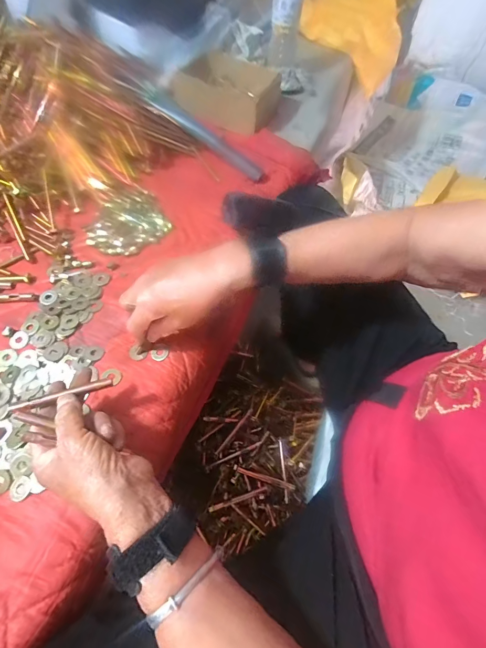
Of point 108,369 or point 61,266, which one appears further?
point 61,266

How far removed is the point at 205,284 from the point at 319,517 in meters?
0.279

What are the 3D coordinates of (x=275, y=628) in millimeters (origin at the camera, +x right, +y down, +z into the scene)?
(24, 227, 252)

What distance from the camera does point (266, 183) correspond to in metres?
0.600

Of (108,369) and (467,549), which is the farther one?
(108,369)

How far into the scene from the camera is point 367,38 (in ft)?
3.232

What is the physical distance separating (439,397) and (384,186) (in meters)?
1.233

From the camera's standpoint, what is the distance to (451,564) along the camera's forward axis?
21.4cm

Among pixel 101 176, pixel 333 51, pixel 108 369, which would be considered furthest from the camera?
pixel 333 51

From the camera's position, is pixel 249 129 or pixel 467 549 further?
pixel 249 129

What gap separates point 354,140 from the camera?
116.9 cm

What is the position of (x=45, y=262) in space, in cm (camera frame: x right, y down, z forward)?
(-27.3, -8.5, 46.9)

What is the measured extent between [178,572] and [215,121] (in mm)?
736

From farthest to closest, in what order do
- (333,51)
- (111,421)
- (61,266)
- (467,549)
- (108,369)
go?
1. (333,51)
2. (61,266)
3. (108,369)
4. (111,421)
5. (467,549)

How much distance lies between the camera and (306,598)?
0.321 metres

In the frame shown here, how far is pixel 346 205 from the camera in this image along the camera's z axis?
121.0 cm

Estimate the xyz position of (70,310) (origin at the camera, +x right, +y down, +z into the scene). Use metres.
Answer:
(-0.219, -0.018, 0.431)

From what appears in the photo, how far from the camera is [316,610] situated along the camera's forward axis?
31.4 centimetres

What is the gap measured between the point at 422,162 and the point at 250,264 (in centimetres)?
140.6

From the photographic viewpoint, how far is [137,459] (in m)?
0.284

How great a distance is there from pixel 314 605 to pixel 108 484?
229 millimetres

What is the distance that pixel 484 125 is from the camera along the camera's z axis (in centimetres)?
123.7

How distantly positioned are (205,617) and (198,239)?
0.439 m
